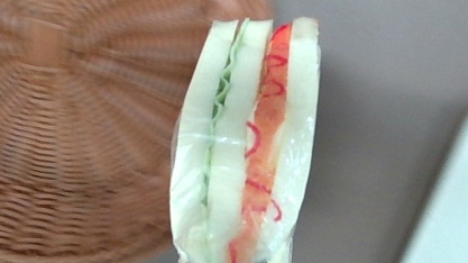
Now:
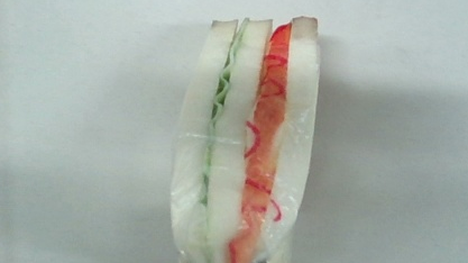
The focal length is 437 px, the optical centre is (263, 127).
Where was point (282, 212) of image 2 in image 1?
moved
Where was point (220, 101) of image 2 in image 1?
moved
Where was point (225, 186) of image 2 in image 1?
moved
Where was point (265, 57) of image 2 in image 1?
moved
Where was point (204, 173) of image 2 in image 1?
moved
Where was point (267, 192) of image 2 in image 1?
moved
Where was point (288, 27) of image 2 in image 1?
moved
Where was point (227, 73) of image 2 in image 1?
moved
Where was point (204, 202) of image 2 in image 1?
moved
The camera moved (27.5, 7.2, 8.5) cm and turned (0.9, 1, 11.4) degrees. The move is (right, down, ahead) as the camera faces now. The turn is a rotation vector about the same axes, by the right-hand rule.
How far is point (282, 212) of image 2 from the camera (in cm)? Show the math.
Same point in image 1: it moved, so can't triangulate
Depth by eye ~ 14.3 cm
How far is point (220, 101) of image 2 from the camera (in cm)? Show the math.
Same point in image 1: it moved, so can't triangulate
Depth by eye ~ 15.7 cm
